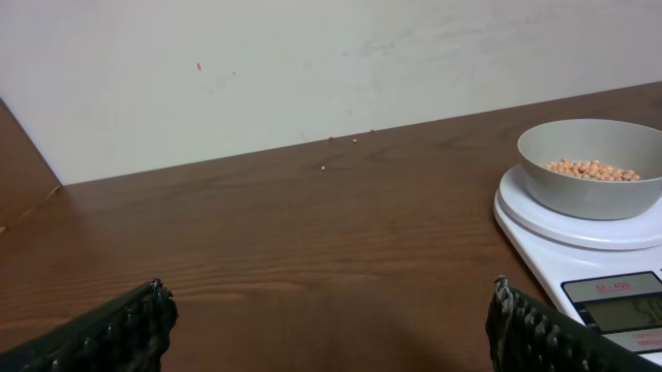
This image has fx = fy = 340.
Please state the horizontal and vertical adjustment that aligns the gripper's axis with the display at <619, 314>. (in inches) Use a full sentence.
The sideways and vertical offset from the gripper's axis to the display at <619, 314> is 7.6 inches to the right and 4.1 inches down.
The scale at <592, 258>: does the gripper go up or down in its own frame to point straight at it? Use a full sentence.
In the gripper's frame, the vertical direction toward the scale at <592, 258> is down.
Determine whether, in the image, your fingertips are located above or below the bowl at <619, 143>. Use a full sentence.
In the image, the fingertips are below the bowl at <619, 143>.
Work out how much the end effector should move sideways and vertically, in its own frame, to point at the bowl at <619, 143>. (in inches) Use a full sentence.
Aligning the claw with the bowl at <619, 143> in the gripper frame takes 10.6 inches to the right and 1.2 inches down.
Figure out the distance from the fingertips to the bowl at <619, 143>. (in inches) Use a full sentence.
The separation between the fingertips and the bowl at <619, 143> measures 14.0 inches.
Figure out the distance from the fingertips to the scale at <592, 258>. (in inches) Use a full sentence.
The separation between the fingertips and the scale at <592, 258> measures 10.4 inches.
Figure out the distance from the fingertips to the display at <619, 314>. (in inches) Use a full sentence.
The separation between the fingertips and the display at <619, 314> measures 9.4 inches.
